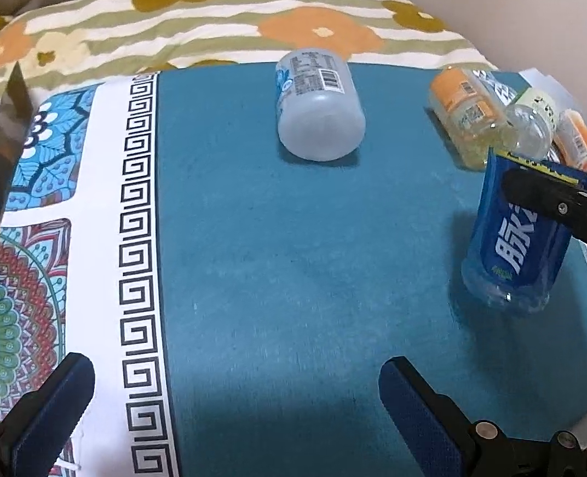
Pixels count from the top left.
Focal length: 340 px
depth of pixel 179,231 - 20.6 cm
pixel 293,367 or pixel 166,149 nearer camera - pixel 293,367
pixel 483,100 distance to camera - 23.5 cm
